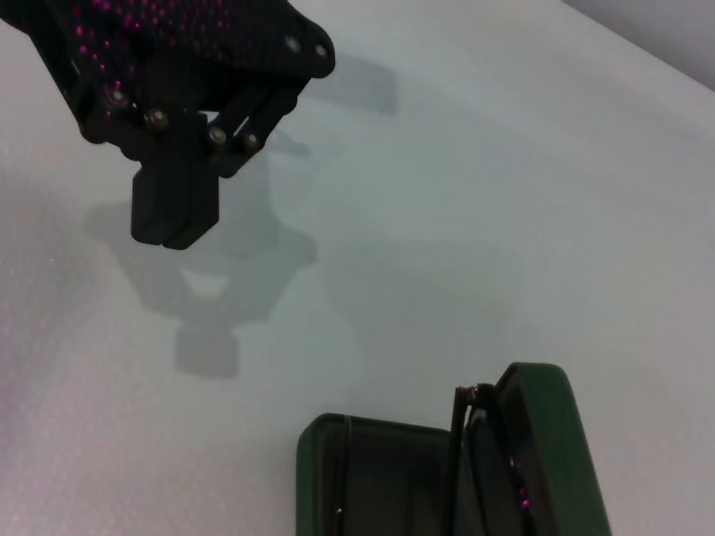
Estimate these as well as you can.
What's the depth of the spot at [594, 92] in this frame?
55.5cm
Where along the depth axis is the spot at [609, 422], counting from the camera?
35.8cm
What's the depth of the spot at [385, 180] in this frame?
37.9cm
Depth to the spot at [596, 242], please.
44.1cm
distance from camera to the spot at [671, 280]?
45.8cm
